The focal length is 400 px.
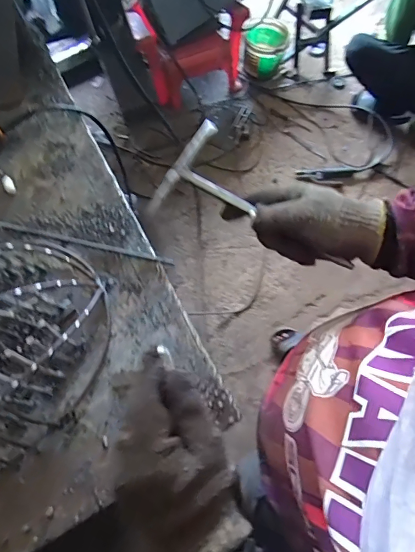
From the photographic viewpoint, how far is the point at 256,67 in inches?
64.54

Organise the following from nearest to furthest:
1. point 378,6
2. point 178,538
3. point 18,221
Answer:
1. point 178,538
2. point 18,221
3. point 378,6

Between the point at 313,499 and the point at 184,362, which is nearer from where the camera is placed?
the point at 313,499

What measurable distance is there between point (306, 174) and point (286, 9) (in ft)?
2.51

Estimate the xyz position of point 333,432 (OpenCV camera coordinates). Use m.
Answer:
(0.093, 0.112, 0.308)

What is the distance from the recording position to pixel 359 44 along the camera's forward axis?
4.140 ft

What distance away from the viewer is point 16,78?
58.0 cm

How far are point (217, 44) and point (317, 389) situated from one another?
1.57m

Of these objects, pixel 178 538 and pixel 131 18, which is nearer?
pixel 178 538

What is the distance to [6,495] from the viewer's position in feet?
1.36

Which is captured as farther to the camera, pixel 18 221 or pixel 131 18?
pixel 131 18

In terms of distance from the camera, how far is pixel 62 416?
1.439ft

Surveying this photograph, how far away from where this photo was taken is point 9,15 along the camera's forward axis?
559 millimetres

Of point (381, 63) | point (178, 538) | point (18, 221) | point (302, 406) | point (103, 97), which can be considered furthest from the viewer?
point (103, 97)

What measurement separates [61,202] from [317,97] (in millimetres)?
1495

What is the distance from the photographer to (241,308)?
54.25 inches

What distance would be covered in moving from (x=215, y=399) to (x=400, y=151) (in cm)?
152.0

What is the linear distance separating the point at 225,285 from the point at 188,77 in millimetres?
853

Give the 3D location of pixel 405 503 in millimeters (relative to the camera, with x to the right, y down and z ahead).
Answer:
(90, 102, 195)

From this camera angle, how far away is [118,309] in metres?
0.47

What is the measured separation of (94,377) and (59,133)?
345 mm

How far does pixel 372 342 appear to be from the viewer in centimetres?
32.7

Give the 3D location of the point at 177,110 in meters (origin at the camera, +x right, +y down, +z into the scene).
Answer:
(-0.125, -0.707, 1.636)
